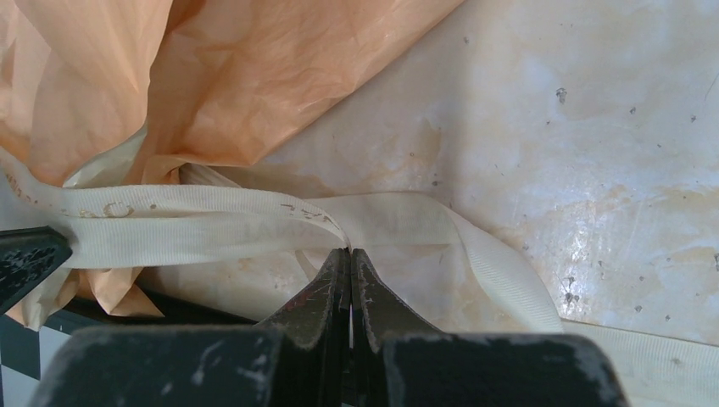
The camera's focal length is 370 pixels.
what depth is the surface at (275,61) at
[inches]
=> 6.3
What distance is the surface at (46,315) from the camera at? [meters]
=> 0.164
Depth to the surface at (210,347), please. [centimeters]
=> 3.2
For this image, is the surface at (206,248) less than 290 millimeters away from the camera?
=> Yes.
